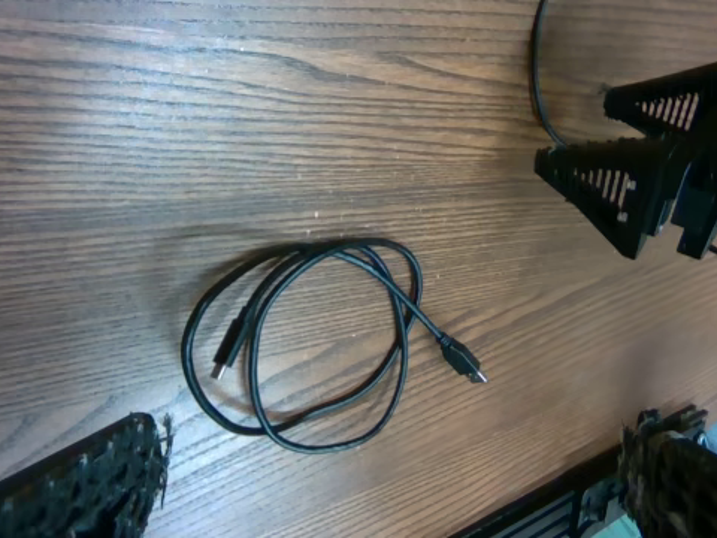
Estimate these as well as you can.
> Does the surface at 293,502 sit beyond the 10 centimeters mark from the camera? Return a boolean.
true
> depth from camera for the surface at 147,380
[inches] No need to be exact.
approximately 10 inches
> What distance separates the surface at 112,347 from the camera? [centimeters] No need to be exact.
approximately 24 centimeters
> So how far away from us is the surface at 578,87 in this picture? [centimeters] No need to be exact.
approximately 33 centimeters
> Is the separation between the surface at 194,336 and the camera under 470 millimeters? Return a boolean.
true
